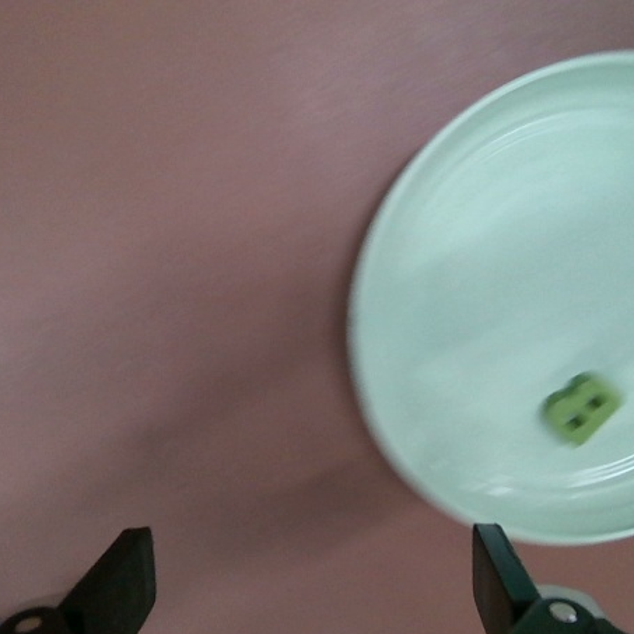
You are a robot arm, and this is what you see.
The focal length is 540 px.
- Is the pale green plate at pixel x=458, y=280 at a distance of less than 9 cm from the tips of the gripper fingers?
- no
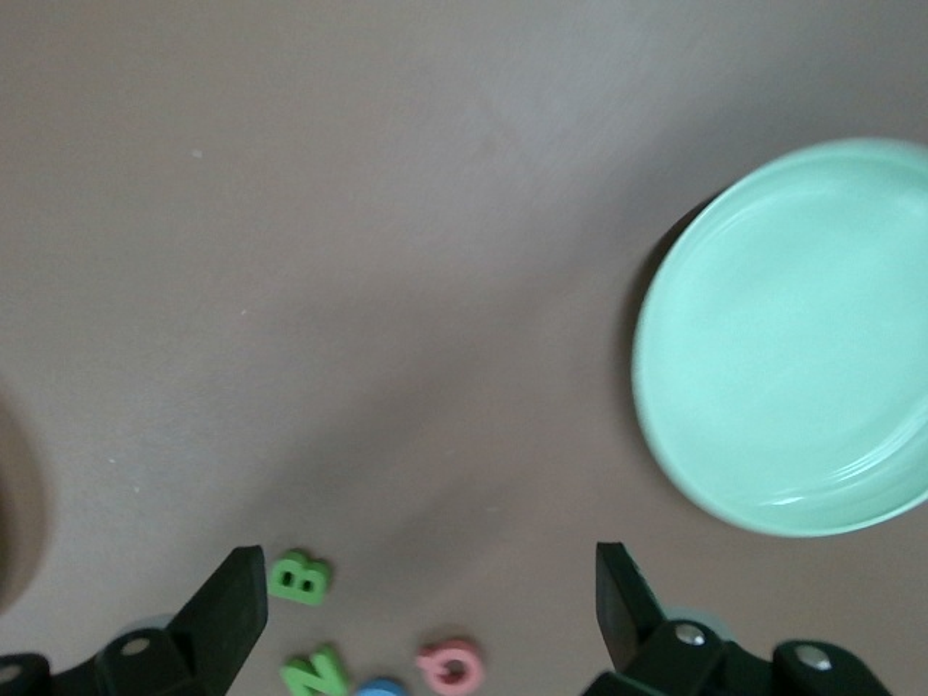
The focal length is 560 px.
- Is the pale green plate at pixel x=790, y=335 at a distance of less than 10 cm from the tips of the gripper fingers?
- no
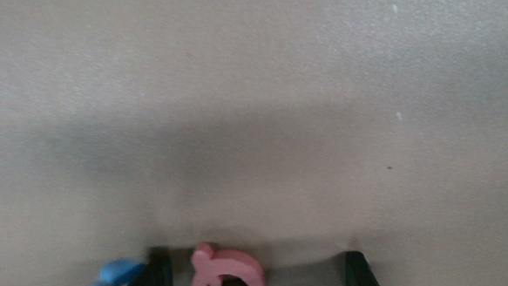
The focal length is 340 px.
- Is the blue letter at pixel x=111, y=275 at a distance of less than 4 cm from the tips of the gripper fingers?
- no
